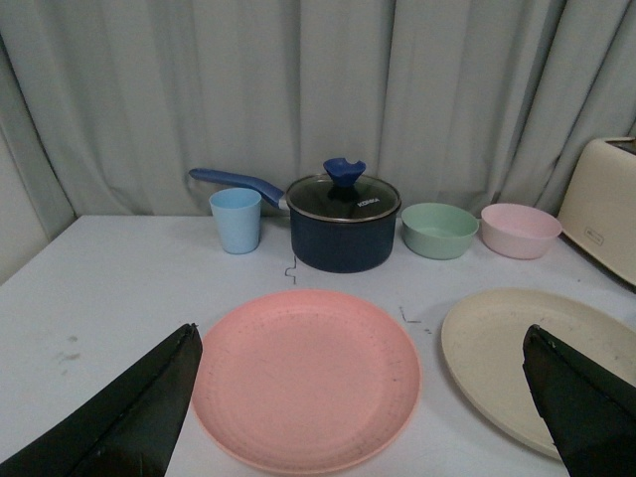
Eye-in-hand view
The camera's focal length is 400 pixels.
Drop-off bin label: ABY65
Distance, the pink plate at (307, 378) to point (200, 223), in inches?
approximately 15.3 inches
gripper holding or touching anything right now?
No, nothing.
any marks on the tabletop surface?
Yes, there are a few thin dark crack-like lines and some faint smudges on it.
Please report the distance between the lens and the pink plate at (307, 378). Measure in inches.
approximately 16.0 inches
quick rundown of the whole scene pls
White tabletop with a pink plate and a beige plate near the front. Behind them are a light blue cup, a dark blue lidded pot, a green bowl, a pink bowl and part of a cream appliance that looks like a toaster. A grey curtain hangs across the back.
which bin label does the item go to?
It goes to the bin labelled ABY65.
